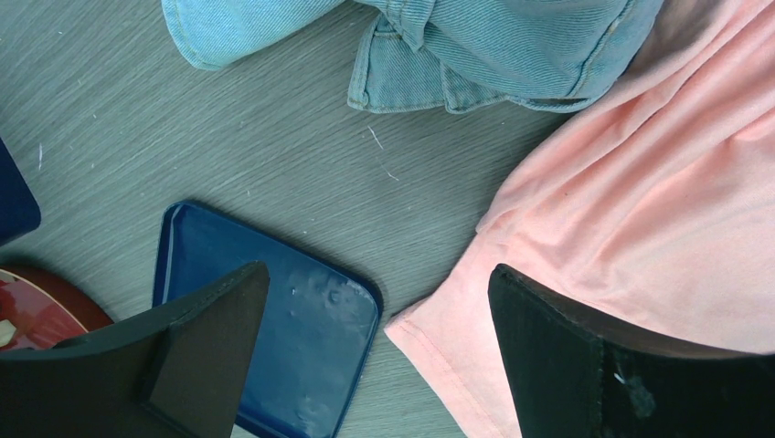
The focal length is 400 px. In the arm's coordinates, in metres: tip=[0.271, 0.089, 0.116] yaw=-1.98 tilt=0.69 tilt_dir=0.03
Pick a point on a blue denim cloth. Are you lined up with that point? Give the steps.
Blue denim cloth: at (463, 55)
Going straight down, the gripper lands at: (434, 210)
Error right in the image ≈ 0.021 m
Error up in the image ≈ 0.083 m
Image right, in the arm's axes = (cos(yaw), sin(yaw)) = (cos(-1.98), sin(-1.98)) = (-0.398, -0.917)
Image up, in the arm's axes = (-sin(yaw), cos(yaw)) = (0.917, -0.398)
Move = error right × image right + error up × image up = 0.021 × (-0.398, -0.917) + 0.083 × (0.917, -0.398) = (0.068, -0.052) m
Goal = tip + move = (0.271, 0.089) + (0.068, -0.052) = (0.339, 0.037) m
Length of the move = √(0.068² + (-0.052)²) = 0.086 m
Lined up (within 0.02 m)? 0.086 ≥ 0.02, so no
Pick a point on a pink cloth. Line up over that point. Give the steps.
Pink cloth: at (631, 216)
Going straight down, the gripper lands at: (434, 210)
Error right in the image ≈ 0.106 m
Error up in the image ≈ 0.006 m
Image right, in the arm's axes = (cos(yaw), sin(yaw)) = (cos(-1.98), sin(-1.98)) = (-0.398, -0.917)
Image up, in the arm's axes = (-sin(yaw), cos(yaw)) = (0.917, -0.398)
Move = error right × image right + error up × image up = 0.106 × (-0.398, -0.917) + 0.006 × (0.917, -0.398) = (-0.037, -0.100) m
Goal = tip + move = (0.271, 0.089) + (-0.037, -0.100) = (0.234, -0.011) m
Length of the move = √((-0.037)² + (-0.100)²) = 0.107 m
Already lined up (within 0.02 m)? 0.107 ≥ 0.02, so no
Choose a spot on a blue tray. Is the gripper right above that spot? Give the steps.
Blue tray: at (321, 314)
Going straight down, the gripper lands at: (434, 210)
Error right in the image ≈ -0.082 m
Error up in the image ≈ -0.085 m
Image right, in the arm's axes = (cos(yaw), sin(yaw)) = (cos(-1.98), sin(-1.98)) = (-0.398, -0.917)
Image up, in the arm's axes = (-sin(yaw), cos(yaw)) = (0.917, -0.398)
Move = error right × image right + error up × image up = -0.082 × (-0.398, -0.917) + (-0.085) × (0.917, -0.398) = (-0.045, 0.109) m
Goal = tip + move = (0.271, 0.089) + (-0.045, 0.109) = (0.226, 0.198) m
Length of the move = √((-0.045)² + 0.109²) = 0.118 m
Lined up (within 0.02 m)? 0.118 ≥ 0.02, so no
